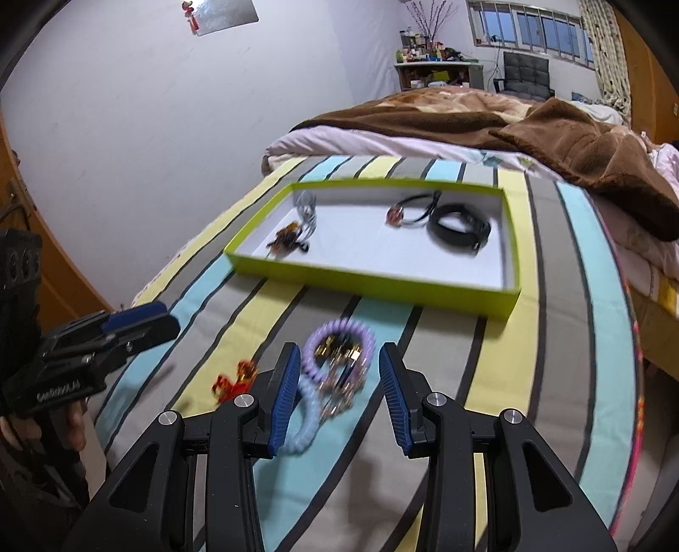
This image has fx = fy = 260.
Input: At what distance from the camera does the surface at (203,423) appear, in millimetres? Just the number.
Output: 70
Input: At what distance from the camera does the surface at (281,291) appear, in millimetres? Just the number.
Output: 245
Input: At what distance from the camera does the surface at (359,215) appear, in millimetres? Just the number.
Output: 297
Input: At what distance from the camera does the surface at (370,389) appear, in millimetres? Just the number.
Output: 161
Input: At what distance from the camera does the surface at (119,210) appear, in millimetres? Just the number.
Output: 867
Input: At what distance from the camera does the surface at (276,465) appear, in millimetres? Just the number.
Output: 135
